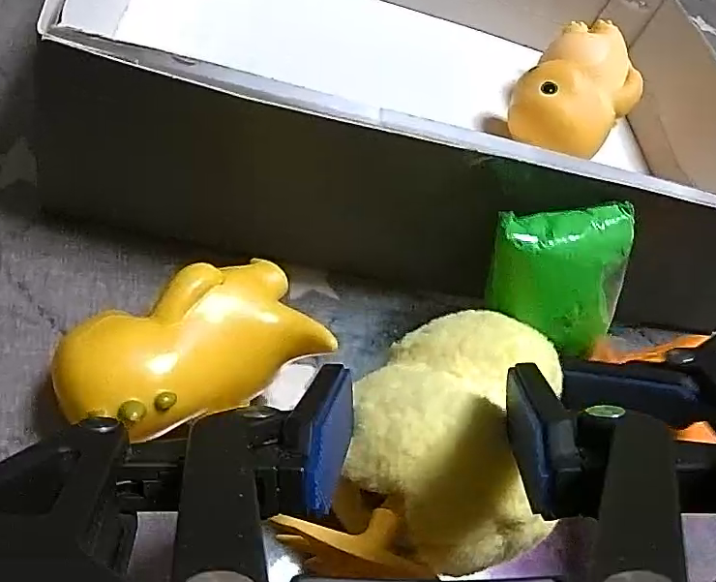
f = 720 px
direct distance the green packet seen at (561,270)–the orange rubber duck seen at (571,106) ... 10.7 cm.
camera proximity the green packet seen at (561,270) vs the fluffy yellow plush duck seen at (460,430) ... The fluffy yellow plush duck.
the open white-lined box seen at (252,159) to the fluffy yellow plush duck seen at (460,430) straight line ... 9.6 cm.
the open white-lined box seen at (252,159) observed depth ... 19.9 cm.
viewer distance to the glossy yellow plastic toy seen at (179,352) ... 17.3 cm.
closest between the spot at pixel (432,75) and the orange rubber duck seen at (571,106) ... The orange rubber duck seen at (571,106).
the spot at pixel (657,17) distance from viewpoint ... 35.7 cm.
camera proximity the spot at pixel (275,75) vs the spot at pixel (437,244) ... The spot at pixel (437,244).
